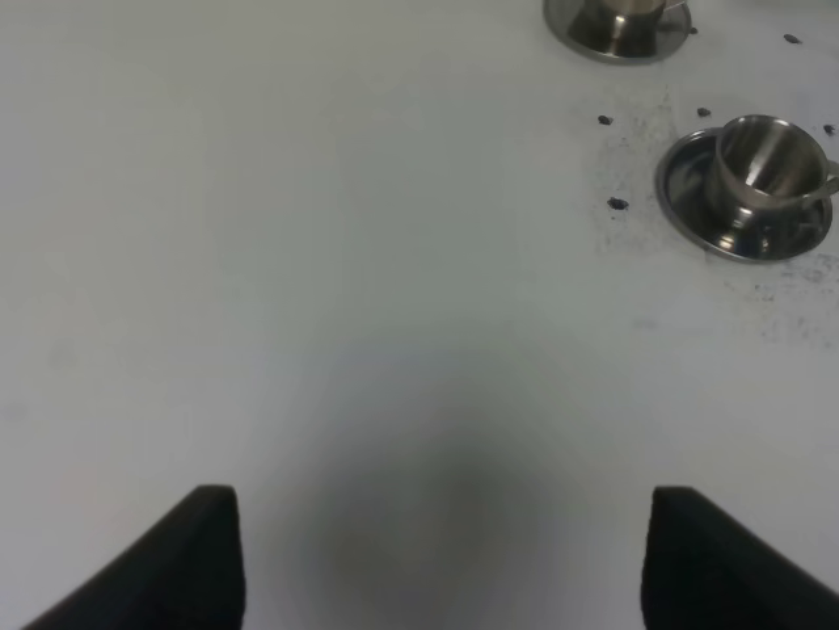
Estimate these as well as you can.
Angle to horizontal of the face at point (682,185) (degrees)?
22 deg
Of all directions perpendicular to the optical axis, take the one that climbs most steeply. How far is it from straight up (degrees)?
58 deg
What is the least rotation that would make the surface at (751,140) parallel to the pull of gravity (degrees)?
41 deg
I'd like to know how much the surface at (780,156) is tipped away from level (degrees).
52 deg
